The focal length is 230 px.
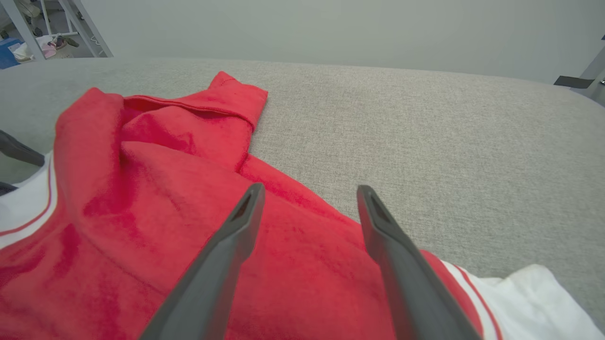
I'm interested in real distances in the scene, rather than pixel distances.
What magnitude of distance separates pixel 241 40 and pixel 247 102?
1.370 feet

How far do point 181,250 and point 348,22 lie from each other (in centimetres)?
51.0

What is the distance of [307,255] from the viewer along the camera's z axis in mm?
122

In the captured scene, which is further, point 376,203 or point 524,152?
point 524,152

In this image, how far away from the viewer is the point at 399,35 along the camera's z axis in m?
0.458

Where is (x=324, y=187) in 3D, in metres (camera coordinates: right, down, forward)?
(0.018, 0.014, 0.176)

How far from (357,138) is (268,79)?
0.517 ft

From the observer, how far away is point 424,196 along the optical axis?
0.554 feet

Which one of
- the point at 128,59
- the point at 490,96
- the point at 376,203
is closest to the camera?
the point at 376,203

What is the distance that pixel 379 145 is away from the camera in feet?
0.675

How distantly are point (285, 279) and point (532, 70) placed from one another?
2.041 feet

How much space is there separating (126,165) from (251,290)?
0.406 feet

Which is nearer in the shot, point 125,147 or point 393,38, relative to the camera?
point 125,147

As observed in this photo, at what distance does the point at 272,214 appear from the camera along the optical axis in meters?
0.132

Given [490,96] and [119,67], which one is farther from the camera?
[119,67]

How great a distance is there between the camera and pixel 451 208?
162 millimetres

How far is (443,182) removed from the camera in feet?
0.581

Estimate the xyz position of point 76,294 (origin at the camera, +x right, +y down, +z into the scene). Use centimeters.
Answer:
(-13.1, 7.3, 12.9)

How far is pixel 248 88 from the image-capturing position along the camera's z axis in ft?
0.784

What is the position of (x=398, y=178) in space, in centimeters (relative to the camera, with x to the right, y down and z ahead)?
(7.6, 0.8, 18.0)

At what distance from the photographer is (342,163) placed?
192mm

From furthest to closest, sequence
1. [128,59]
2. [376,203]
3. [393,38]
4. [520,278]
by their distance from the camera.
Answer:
[393,38] > [128,59] > [520,278] > [376,203]

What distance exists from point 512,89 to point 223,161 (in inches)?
14.03
